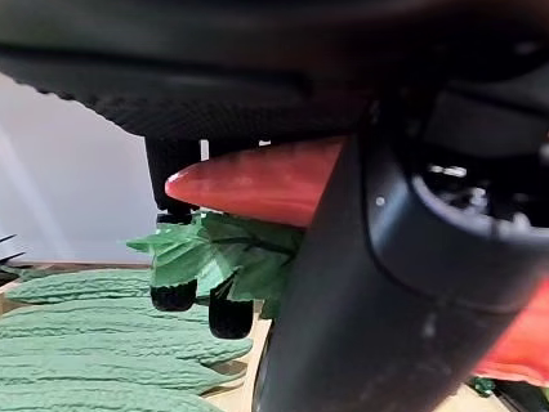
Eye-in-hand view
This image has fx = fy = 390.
- What is the direct line distance between the surface at [79, 355] and the surface at [235, 198] in centimetres? Round it. Tell me briefly.
- approx 32 cm
- What is the direct line distance between the surface at [116, 330] and the surface at [300, 169] in centimetres? Round it. Tell me briefly.
- approx 37 cm
- What is the direct line distance between the surface at [138, 354] and the surface at [71, 307] in centimetres? Round it. Tell me briefly.
- approx 15 cm
- The surface at [116, 330] is how far from the camera in centimetres? Round it. Tell me briefly.
- It's about 39 cm away.
- From where the camera stands, is the surface at [71, 307] or the surface at [83, 352] closer? Tell me briefly.
- The surface at [83, 352] is closer to the camera.
- I need to know: is the surface at [300, 169] nearer the camera than the surface at [79, 355] is? (Y/N)
- Y
